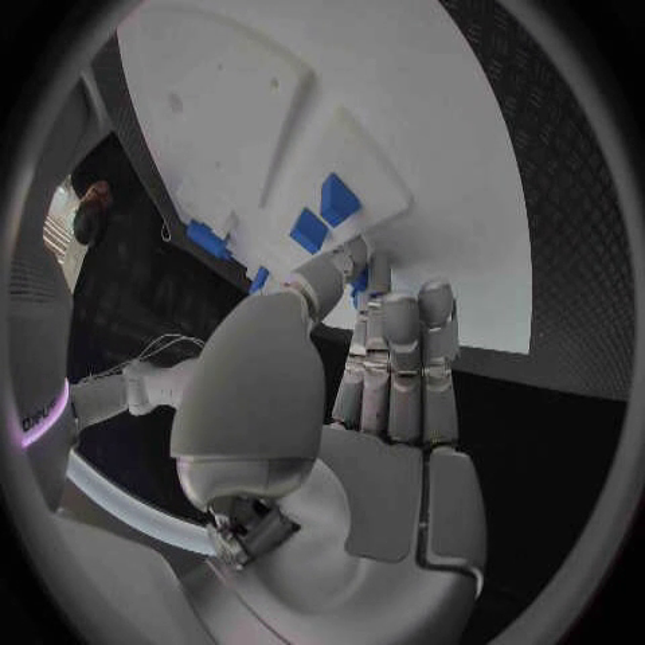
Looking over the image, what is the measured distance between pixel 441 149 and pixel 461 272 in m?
0.071

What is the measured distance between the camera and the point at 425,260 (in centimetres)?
11.2

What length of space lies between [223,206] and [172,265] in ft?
5.003

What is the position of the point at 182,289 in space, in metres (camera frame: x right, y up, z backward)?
(-1.146, 0.220, -1.178)

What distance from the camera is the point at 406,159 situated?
0.066 metres

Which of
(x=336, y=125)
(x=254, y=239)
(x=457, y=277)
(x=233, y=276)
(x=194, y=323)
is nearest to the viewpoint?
(x=336, y=125)

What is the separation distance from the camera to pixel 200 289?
1197mm

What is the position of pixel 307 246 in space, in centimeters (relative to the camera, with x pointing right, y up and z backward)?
(-1.2, 4.3, -12.1)

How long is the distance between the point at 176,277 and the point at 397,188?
167.0 centimetres

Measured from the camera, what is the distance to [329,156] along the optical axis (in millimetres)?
76

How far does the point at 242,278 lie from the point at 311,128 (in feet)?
1.600

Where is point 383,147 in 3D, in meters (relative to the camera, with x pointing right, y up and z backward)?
(0.027, 0.066, -0.066)

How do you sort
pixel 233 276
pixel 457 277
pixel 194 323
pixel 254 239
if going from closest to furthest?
pixel 457 277 < pixel 254 239 < pixel 233 276 < pixel 194 323

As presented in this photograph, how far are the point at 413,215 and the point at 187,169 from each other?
0.202 metres

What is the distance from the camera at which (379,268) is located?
0.384ft

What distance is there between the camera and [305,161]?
0.085 metres

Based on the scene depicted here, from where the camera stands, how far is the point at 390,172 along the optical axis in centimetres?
7.3

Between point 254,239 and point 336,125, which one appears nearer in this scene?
point 336,125

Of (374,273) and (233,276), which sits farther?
(233,276)

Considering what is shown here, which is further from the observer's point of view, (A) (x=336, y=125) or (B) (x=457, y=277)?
(B) (x=457, y=277)

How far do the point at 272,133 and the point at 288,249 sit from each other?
0.119 metres

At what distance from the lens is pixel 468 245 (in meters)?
0.082

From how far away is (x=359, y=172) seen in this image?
7.6 cm
